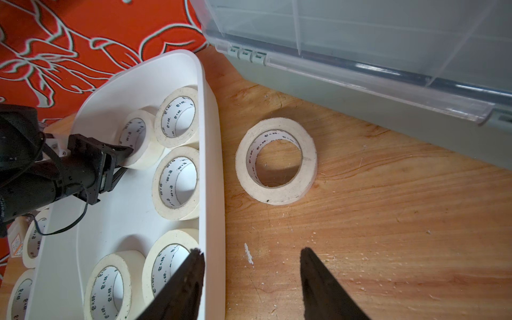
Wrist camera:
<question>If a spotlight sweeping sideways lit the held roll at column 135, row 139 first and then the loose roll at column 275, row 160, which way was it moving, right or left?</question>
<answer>right</answer>
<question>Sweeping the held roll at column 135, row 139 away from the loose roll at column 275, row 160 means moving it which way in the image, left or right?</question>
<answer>left</answer>
